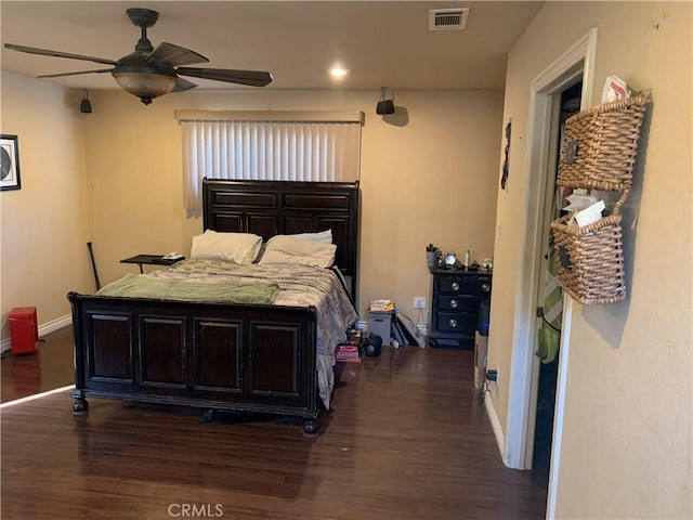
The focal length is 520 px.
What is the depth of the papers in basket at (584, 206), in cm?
138.0
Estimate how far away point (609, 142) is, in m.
1.326
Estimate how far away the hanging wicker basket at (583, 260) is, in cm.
137.5
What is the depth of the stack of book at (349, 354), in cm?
451.6
